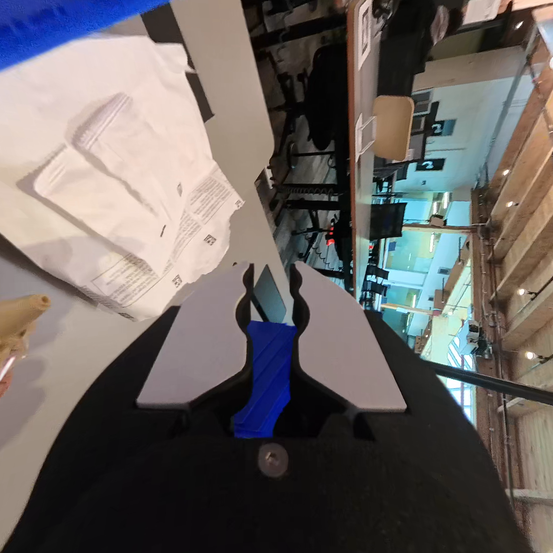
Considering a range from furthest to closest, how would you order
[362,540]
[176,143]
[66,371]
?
1. [176,143]
2. [66,371]
3. [362,540]

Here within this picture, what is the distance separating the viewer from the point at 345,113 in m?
1.65

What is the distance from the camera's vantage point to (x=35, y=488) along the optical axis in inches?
1.86

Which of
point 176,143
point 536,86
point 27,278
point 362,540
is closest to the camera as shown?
point 362,540

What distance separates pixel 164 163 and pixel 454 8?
13.674 feet

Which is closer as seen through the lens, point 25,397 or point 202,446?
point 202,446

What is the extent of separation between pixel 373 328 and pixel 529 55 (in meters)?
8.00

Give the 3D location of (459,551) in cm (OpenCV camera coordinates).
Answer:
(2.9, 4.3, 4.0)

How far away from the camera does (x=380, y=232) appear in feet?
9.82

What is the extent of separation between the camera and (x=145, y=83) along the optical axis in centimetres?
22.8

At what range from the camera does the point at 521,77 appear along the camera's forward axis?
512.6 centimetres

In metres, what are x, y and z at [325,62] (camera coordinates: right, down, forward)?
(0.308, -1.340, 1.640)

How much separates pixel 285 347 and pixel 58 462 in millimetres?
482

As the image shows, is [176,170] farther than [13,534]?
Yes

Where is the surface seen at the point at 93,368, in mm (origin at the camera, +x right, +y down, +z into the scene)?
(-171, 86, 235)

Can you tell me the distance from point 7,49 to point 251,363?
0.472 feet

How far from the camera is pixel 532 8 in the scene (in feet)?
13.30

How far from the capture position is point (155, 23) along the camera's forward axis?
0.796 feet

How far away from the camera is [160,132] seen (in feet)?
0.77

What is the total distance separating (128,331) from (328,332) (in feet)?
0.82

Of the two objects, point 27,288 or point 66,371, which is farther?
point 66,371

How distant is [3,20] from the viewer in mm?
154

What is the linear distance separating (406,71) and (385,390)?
7.935 feet
